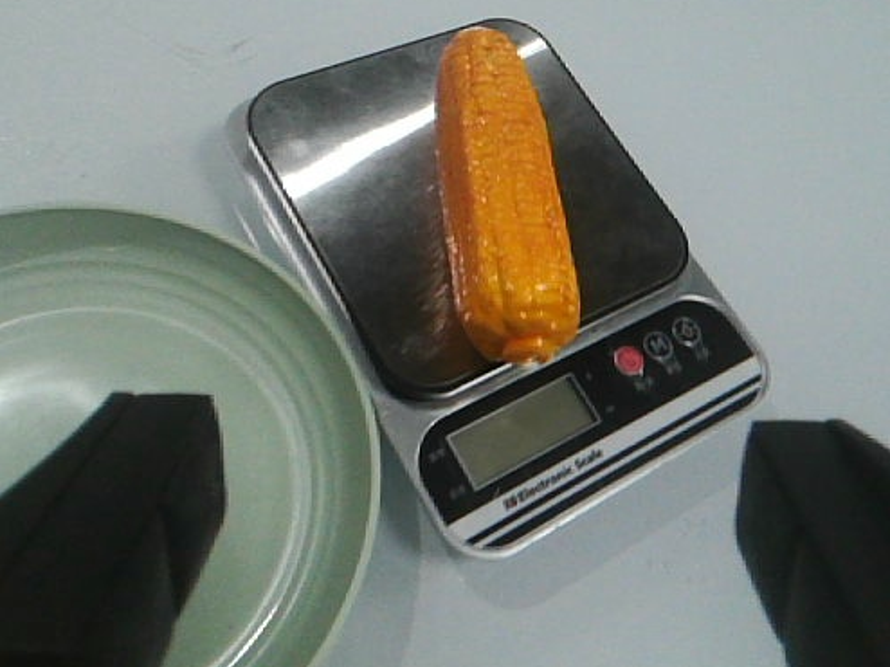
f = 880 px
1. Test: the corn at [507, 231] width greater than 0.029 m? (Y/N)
Y
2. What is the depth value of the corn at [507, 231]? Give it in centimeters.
28.6 cm
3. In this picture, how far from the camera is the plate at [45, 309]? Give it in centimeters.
31.4 cm
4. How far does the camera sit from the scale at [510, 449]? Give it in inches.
12.1 in
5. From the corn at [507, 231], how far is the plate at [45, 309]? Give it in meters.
0.166 m
